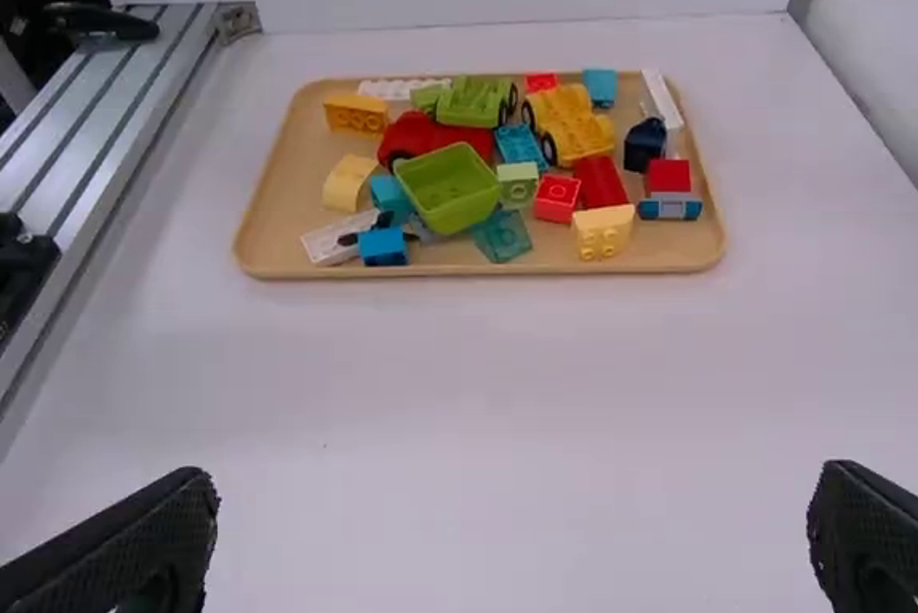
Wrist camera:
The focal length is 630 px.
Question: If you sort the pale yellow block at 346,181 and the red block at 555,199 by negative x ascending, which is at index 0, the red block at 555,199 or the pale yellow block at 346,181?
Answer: the red block

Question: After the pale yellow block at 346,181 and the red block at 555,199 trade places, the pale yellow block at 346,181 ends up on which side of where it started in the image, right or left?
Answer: right

